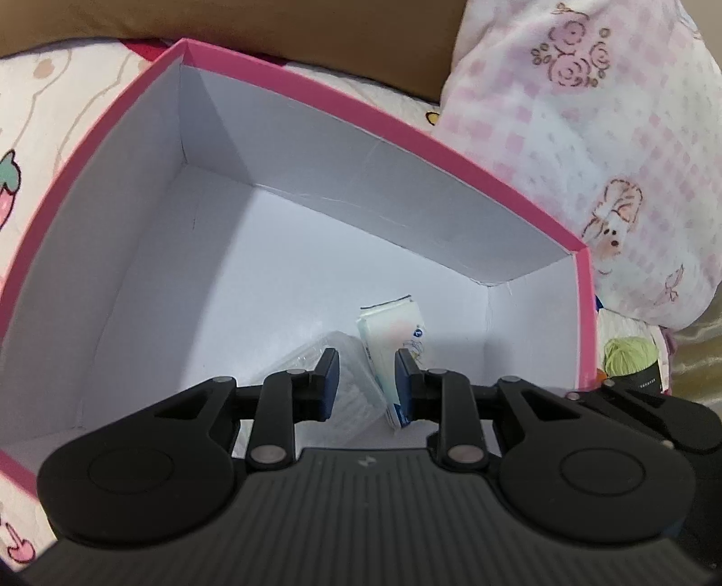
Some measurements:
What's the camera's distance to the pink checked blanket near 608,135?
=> I'd say 224 mm.
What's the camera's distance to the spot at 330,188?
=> I'd say 212 mm.
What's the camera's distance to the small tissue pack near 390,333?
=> I'd say 215 mm.
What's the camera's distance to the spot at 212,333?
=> I'd say 187 mm.
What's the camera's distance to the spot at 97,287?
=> I'd say 136 mm.
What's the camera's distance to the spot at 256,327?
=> I'd say 200 mm.
